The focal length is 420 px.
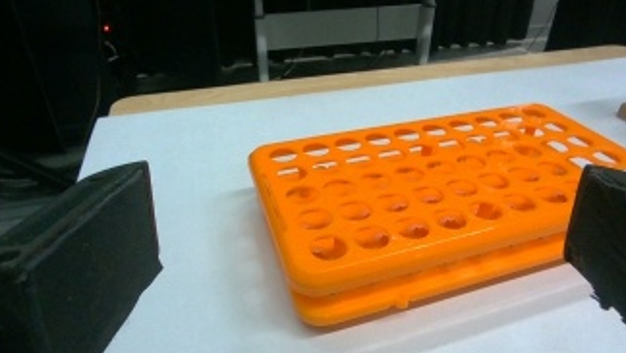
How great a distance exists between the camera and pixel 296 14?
170.7 cm

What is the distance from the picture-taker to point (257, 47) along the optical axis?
1.725 m

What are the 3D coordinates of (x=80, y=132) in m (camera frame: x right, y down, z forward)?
(-0.762, -0.146, 1.378)

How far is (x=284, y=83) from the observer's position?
54.6cm

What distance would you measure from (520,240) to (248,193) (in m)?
0.189

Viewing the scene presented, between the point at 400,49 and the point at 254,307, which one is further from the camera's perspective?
the point at 400,49

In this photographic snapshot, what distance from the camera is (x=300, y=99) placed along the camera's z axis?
1.515ft

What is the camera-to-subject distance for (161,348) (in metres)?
0.214

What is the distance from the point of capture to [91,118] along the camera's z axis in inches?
54.14

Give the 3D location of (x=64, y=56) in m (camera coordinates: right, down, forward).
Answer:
(-0.750, -0.363, 1.263)

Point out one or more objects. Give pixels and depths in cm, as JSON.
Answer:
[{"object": "orange rack", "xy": [453, 195], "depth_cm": 23.7}]

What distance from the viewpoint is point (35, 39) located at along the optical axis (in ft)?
3.959

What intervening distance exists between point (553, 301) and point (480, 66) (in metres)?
0.445

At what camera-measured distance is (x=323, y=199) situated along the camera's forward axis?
23.7 cm

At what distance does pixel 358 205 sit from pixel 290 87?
0.333m

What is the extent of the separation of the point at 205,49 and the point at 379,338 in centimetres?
163.7

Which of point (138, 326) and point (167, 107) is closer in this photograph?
point (138, 326)

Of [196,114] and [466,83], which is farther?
[466,83]
